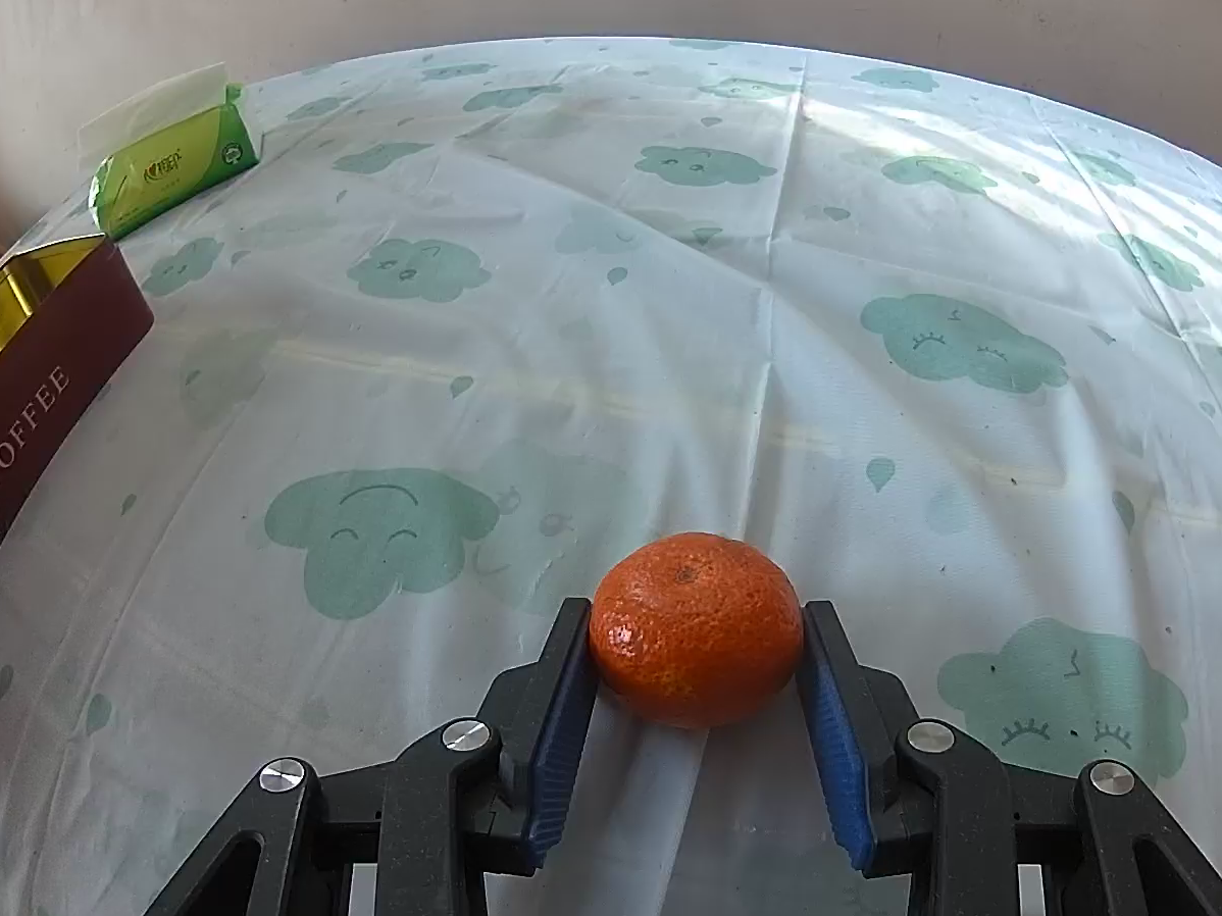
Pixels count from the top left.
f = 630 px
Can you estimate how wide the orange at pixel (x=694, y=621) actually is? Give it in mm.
Looks like 35mm.
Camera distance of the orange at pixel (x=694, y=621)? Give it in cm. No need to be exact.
The depth is 10cm.
